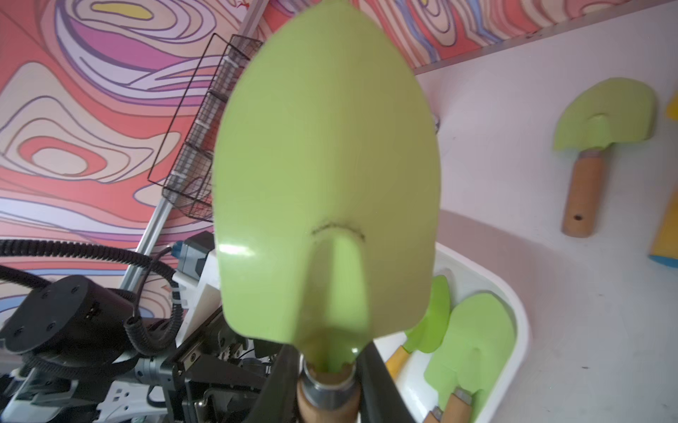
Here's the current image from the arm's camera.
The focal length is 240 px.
1. What's the difference between how far point 193,219 is and how far point 260,91 is from the camera? Answer in meters.
0.558 meters
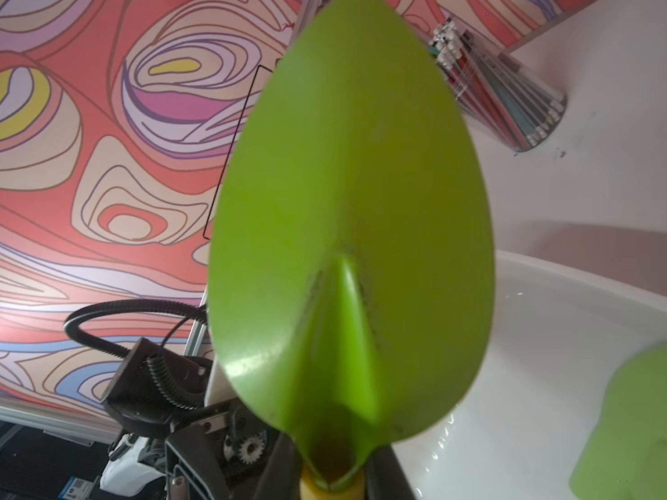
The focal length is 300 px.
2. What's the difference between how far point 628,433 is and how far point 350,498 is from the camera? Answer in meters.
0.152 meters
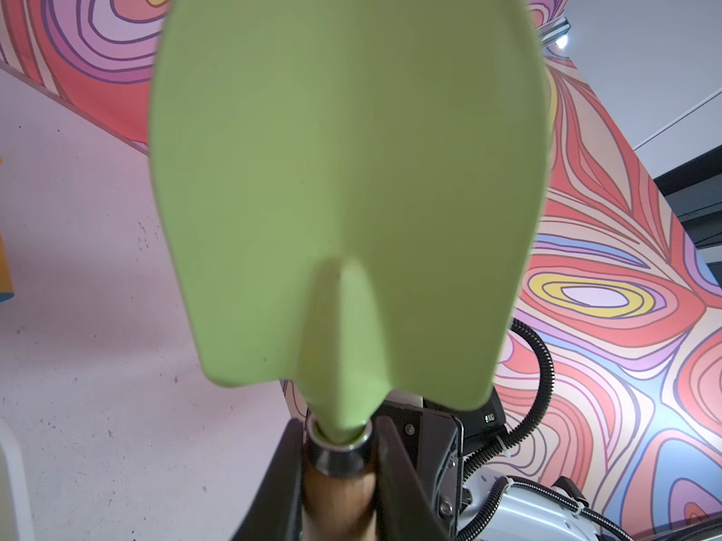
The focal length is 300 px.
3. What's the difference between how far point 642,332 is and how far point 238,279 is from the camera? Answer in meters.
0.618 meters
